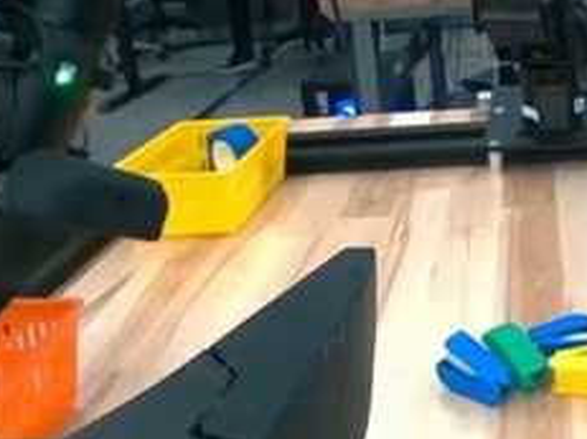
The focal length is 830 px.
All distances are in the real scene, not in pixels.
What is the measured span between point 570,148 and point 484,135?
94 millimetres

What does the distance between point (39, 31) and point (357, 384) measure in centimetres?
33.6

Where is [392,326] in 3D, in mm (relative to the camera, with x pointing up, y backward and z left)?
(-64, -505, -62)

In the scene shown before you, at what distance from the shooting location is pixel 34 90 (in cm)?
38.4

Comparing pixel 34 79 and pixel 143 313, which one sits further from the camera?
pixel 143 313

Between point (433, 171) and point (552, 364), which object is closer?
point (552, 364)

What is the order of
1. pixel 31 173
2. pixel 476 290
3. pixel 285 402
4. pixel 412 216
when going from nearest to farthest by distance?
1. pixel 285 402
2. pixel 31 173
3. pixel 476 290
4. pixel 412 216

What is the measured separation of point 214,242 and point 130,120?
354.5cm

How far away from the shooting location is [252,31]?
15.121ft

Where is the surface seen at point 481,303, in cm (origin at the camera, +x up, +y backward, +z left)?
(-5.2, -50.8, -11.8)

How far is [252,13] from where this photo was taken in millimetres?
4591

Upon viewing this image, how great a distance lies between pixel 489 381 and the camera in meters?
0.410

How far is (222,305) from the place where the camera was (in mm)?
566

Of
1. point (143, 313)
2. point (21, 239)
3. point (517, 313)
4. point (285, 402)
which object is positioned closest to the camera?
point (285, 402)

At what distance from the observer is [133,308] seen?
0.585m

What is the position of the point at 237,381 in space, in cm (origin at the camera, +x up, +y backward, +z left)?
(-1.3, -7.1, 0.4)

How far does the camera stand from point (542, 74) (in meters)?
0.697

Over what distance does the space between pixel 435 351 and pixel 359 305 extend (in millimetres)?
393

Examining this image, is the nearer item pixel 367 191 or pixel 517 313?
pixel 517 313

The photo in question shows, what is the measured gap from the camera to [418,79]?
3070 mm

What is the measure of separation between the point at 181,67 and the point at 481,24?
4408 millimetres

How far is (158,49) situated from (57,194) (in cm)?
473.9

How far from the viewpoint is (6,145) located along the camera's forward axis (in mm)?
384
